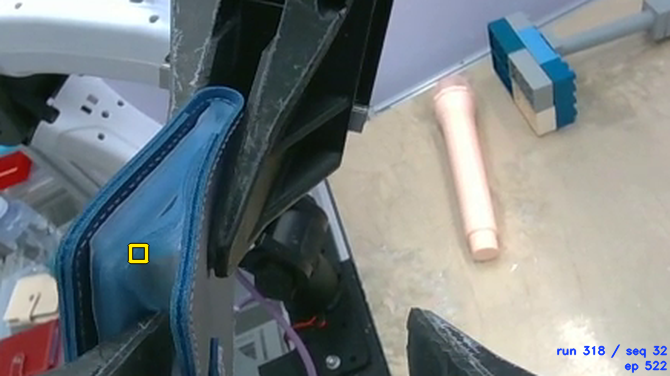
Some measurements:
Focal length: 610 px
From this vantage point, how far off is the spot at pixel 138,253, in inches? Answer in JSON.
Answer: {"result_in": 4.8}
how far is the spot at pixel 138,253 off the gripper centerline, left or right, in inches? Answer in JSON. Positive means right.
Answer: {"right_in": -1.2}
